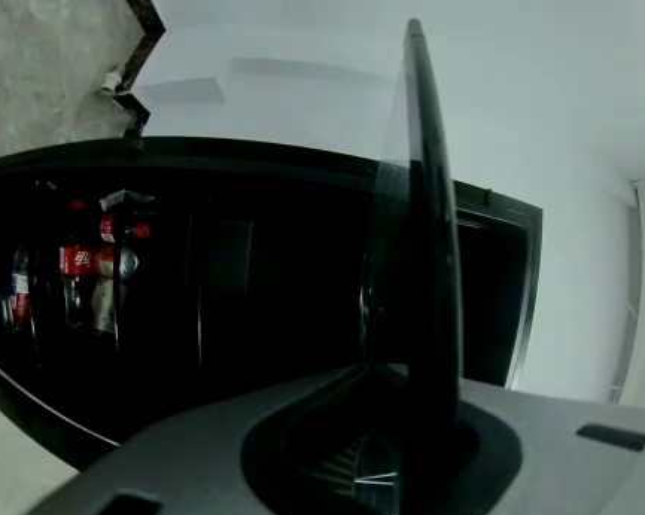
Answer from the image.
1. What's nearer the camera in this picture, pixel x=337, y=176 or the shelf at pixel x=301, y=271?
Pixel x=337, y=176.
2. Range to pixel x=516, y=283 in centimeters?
21.3 cm.
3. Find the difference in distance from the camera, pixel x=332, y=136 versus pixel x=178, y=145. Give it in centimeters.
38.6 cm.
